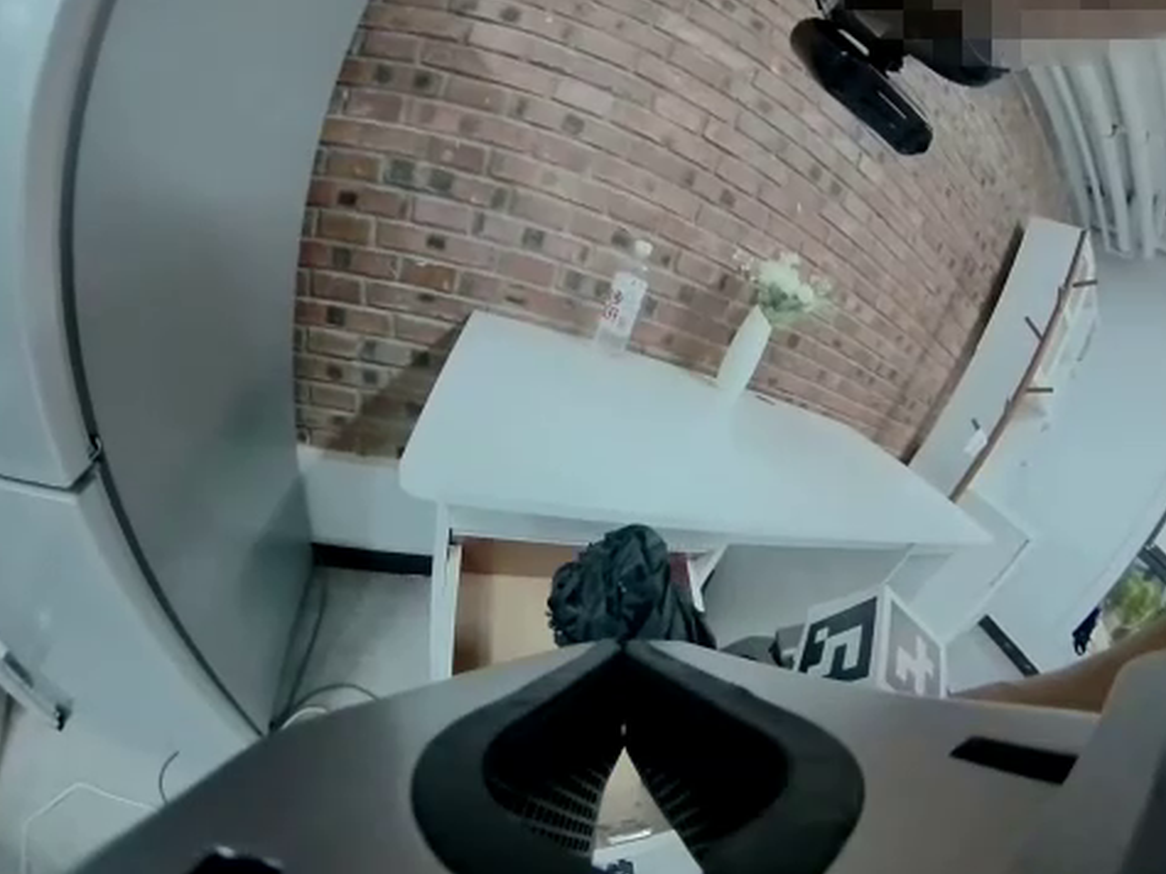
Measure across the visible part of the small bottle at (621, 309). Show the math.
Actual size ~ 21.7 cm
Endpoints: (608, 350), (644, 240)
Size in pixels = sqrt((644 - 608)**2 + (350 - 240)**2) = 116 px
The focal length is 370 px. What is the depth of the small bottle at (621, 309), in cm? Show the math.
Depth = focal length * actual size / size in pixels = 370 * 21.7 / 116 = 69.2 cm
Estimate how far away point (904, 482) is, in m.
0.782
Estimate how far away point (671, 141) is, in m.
0.608
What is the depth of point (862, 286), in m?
0.911
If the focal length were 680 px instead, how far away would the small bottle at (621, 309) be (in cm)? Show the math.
Depth = focal length * actual size / size in pixels = 680 * 21.7 / 116 = 127.2 cm
